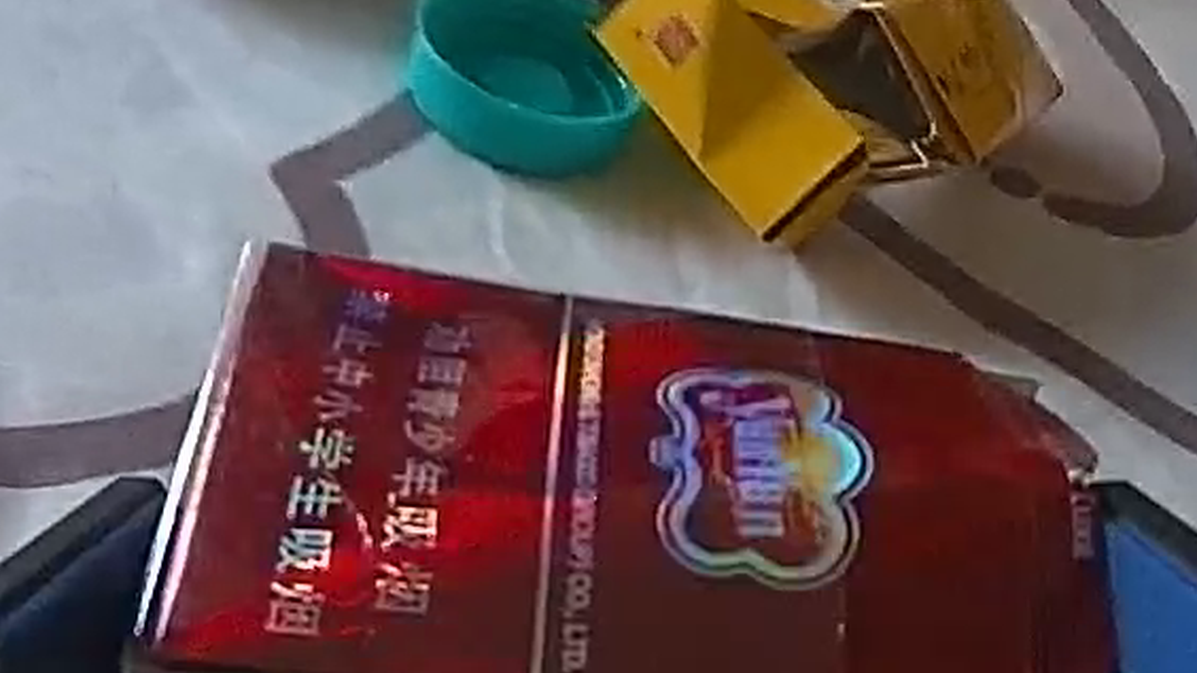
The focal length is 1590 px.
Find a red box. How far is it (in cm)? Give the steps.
Location: (444, 489)
Endpoints: (185, 451), (1099, 570)
Span in the image = sqrt((1099 - 185)**2 + (570 - 451)**2) = 922 px
Real span ~ 7.5 cm
Depth = focal length * real span / span in the image = 1590 * 7.5 / 922 = 12.9 cm
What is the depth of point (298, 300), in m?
0.135
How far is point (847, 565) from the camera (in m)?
0.121
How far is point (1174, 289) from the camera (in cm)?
31.8
